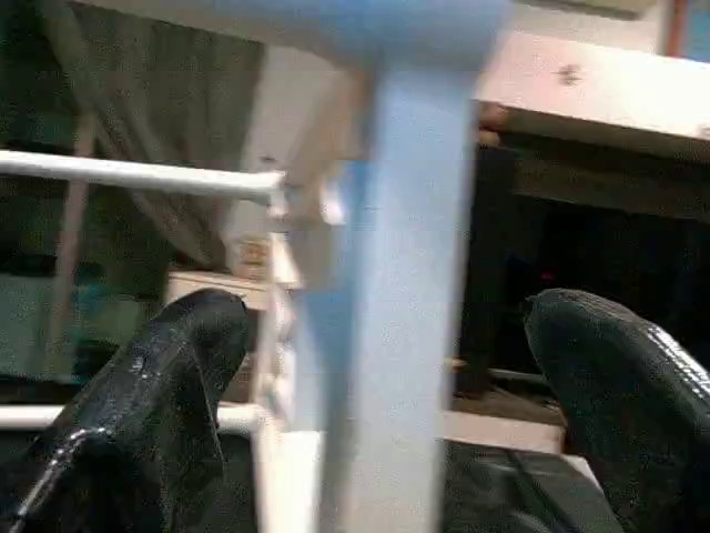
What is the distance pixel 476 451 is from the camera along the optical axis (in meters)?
0.644

